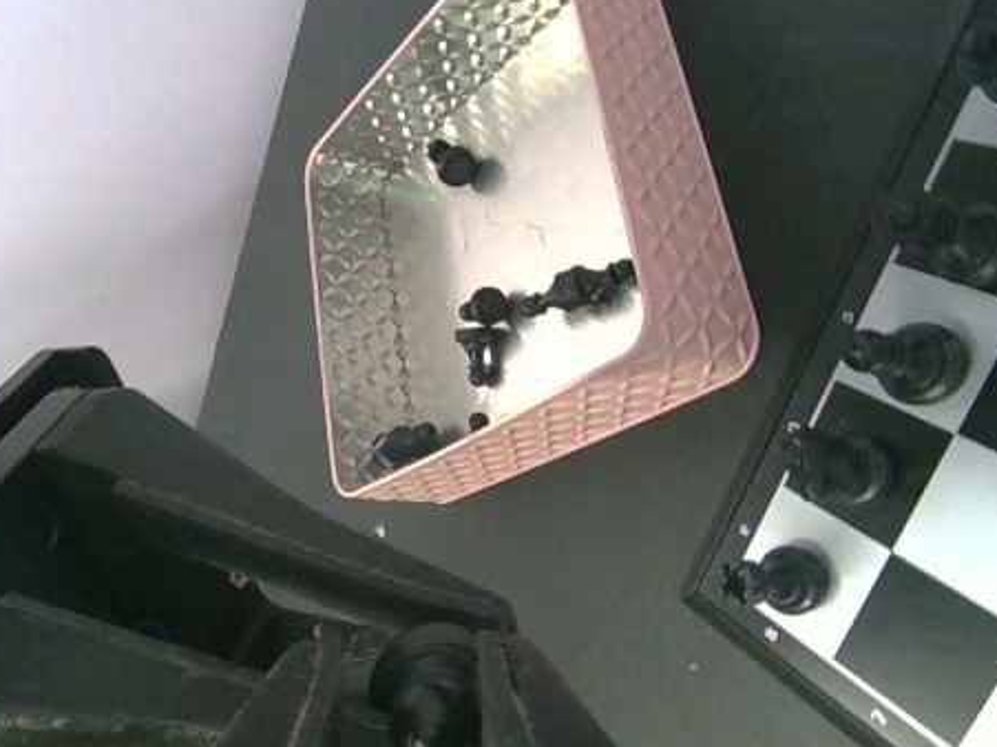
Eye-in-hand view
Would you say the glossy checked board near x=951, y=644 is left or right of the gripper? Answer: Right.
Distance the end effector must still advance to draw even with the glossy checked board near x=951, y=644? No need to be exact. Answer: 0.08 m.
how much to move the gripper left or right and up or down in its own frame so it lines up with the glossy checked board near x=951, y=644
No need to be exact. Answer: 0.12 m right, then 0.07 m down.
